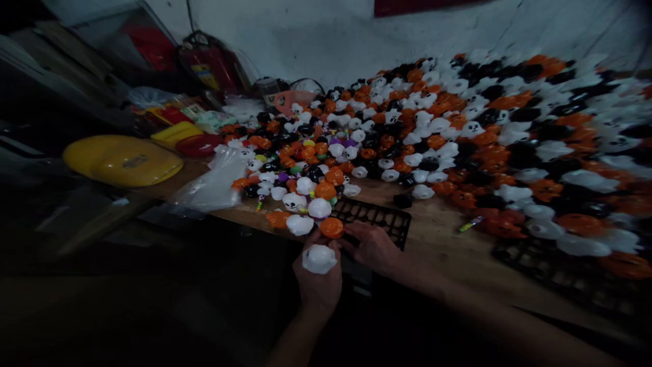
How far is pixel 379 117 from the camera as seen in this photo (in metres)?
0.423

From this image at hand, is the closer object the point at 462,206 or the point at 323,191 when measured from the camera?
the point at 323,191

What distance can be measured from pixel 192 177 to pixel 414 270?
719 mm

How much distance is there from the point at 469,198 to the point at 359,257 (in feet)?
0.859

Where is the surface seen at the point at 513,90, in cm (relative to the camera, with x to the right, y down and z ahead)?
(39.4, -26.0, 34.2)

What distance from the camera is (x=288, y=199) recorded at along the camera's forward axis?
0.261 meters

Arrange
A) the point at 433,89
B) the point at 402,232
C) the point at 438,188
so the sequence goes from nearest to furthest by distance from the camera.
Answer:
the point at 402,232, the point at 438,188, the point at 433,89

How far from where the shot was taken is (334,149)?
402 millimetres

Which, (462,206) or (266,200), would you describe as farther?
(266,200)

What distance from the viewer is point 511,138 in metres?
0.311

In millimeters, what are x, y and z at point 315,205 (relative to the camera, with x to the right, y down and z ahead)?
(-22, 48, 250)

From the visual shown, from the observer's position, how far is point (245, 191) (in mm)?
403

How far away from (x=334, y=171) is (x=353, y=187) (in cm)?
10.3

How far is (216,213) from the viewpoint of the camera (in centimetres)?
39.4

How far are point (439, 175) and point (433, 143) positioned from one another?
10.0 centimetres

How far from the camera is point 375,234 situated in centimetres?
23.7

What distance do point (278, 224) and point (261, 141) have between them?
1.076ft

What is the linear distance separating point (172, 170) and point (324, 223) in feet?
1.823

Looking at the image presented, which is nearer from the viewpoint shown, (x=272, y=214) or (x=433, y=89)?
(x=272, y=214)

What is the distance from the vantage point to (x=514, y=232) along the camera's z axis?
262mm

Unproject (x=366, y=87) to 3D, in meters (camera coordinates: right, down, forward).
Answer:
(0.124, -0.426, 0.542)

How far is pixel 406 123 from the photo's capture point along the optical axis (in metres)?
0.411

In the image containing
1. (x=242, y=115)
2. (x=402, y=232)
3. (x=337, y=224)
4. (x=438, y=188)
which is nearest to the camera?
(x=337, y=224)
